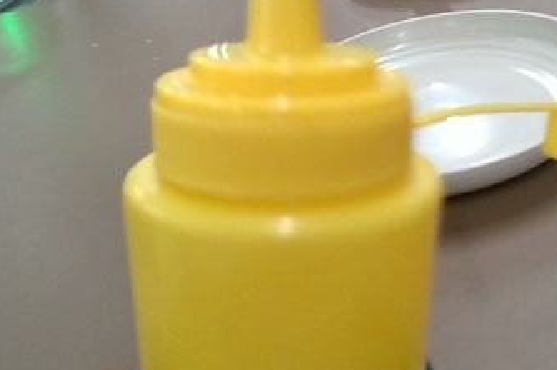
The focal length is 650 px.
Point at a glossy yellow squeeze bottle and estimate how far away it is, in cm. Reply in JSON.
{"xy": [282, 205], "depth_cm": 8.6}
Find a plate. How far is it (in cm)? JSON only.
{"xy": [476, 55], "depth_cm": 42.1}
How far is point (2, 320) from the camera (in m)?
0.303
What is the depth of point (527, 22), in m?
0.415
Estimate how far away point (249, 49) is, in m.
0.092
